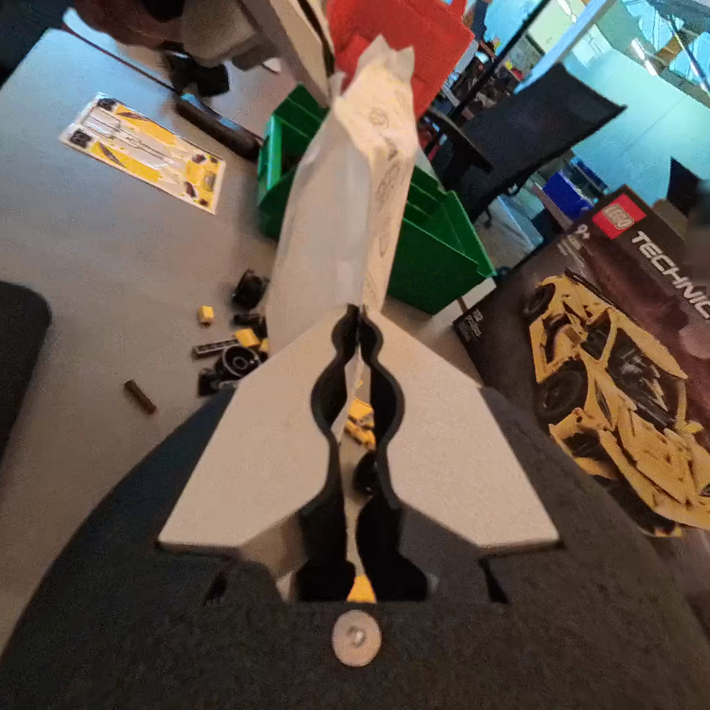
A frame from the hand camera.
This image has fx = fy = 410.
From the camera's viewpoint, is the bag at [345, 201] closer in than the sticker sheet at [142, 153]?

yes

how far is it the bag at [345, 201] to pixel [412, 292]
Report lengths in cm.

42.4

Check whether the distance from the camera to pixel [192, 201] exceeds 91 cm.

no

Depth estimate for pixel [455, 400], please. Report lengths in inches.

3.6

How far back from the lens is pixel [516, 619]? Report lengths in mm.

51

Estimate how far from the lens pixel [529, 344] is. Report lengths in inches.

20.1

